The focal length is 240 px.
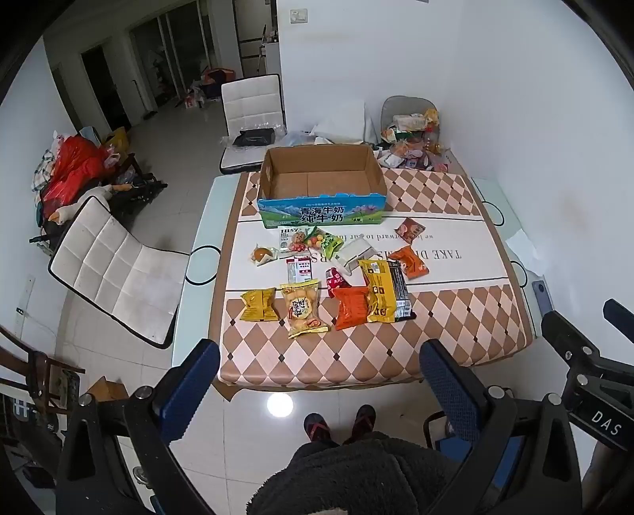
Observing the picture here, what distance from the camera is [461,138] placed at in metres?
1.079

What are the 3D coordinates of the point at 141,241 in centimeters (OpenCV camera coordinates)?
(-131.5, -20.9, 144.0)

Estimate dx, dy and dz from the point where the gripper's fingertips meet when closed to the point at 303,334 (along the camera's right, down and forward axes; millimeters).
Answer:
(-35, 105, 380)

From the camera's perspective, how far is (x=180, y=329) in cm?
51.0

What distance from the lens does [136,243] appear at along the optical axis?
90.3 centimetres

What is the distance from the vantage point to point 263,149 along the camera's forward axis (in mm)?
1237

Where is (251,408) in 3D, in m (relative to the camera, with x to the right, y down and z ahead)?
(-0.339, 0.687, 1.026)

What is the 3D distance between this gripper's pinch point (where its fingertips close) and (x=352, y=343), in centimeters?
39.5

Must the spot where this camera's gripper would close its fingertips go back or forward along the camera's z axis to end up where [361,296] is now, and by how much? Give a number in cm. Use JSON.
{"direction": "forward", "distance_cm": 39.6}

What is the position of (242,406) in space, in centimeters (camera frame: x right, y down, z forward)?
(-38.4, 68.2, 102.8)

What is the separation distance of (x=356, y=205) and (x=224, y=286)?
36.7cm

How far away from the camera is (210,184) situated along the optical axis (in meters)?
1.604

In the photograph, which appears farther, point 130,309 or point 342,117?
point 342,117

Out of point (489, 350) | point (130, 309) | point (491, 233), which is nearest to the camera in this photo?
point (489, 350)

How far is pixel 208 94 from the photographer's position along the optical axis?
2290mm

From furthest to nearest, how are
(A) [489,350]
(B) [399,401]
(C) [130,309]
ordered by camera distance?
(B) [399,401], (C) [130,309], (A) [489,350]

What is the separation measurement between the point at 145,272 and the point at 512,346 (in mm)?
1386

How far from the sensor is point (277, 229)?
617mm

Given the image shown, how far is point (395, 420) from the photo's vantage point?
1.030 metres

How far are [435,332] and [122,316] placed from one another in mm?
1175

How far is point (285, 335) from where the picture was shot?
1.678 ft

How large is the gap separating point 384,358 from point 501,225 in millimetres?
588

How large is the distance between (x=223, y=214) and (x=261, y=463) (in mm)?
1132

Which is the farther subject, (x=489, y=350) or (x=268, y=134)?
(x=268, y=134)

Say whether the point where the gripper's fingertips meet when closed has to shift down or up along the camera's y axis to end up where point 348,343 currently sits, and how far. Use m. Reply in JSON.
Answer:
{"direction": "down", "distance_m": 0.123}

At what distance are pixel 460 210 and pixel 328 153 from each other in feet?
1.437

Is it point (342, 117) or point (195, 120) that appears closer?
point (342, 117)
